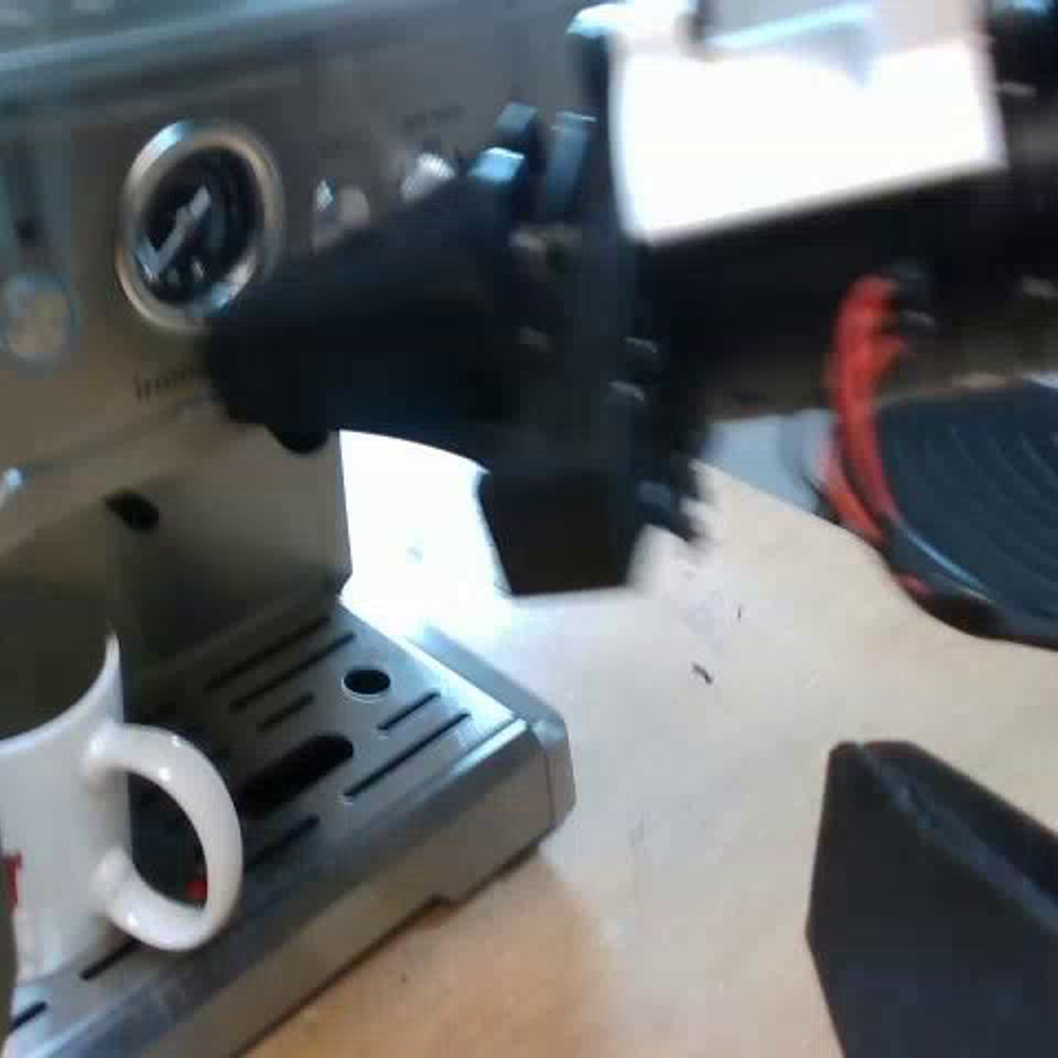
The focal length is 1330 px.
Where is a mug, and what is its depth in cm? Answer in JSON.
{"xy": [47, 743], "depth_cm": 35.2}
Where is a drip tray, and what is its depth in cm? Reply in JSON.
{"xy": [389, 783], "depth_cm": 47.2}
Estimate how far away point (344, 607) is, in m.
0.553
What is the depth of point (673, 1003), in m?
0.474
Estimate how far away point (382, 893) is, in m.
0.454
